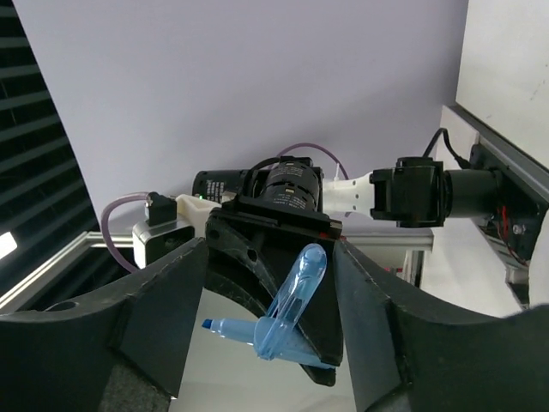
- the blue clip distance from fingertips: 6 cm
